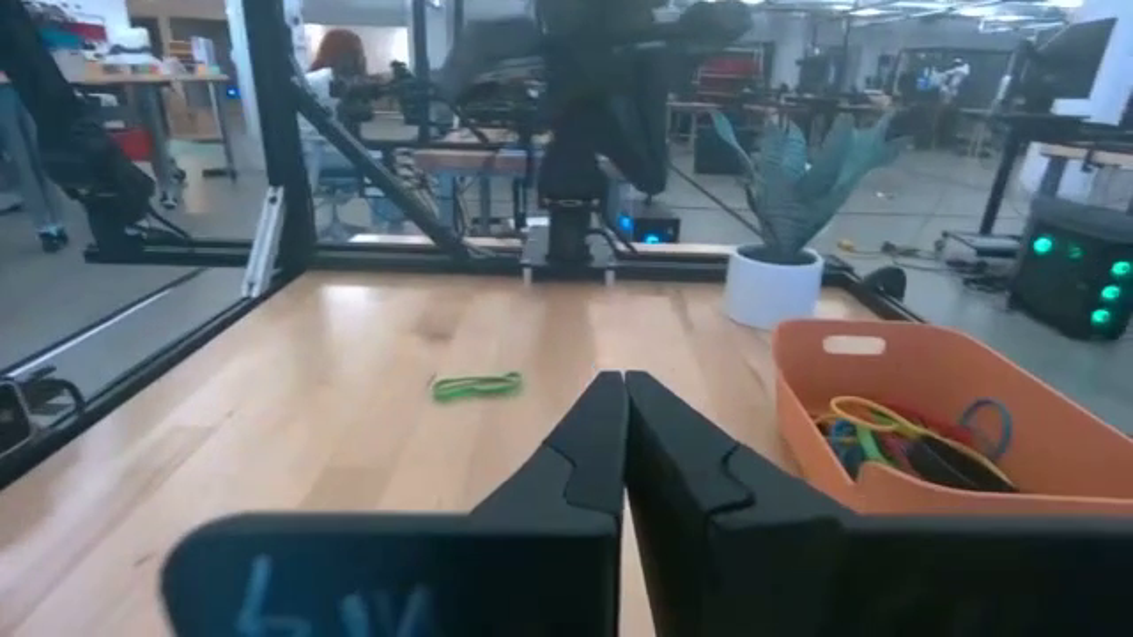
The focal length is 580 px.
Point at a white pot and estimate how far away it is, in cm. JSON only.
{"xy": [772, 291], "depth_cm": 60.2}
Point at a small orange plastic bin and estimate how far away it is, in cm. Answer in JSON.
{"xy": [914, 365], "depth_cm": 43.5}
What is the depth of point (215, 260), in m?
0.778
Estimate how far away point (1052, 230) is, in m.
3.016
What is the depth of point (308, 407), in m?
0.448
